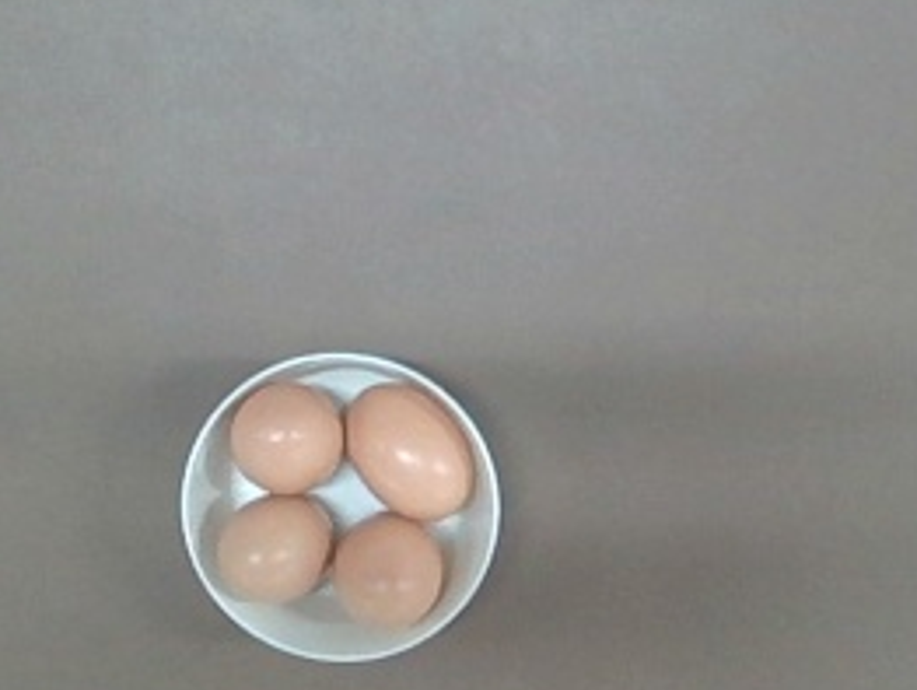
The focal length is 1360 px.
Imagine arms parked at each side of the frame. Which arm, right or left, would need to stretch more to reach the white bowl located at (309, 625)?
right

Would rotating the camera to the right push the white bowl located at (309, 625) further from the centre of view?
yes

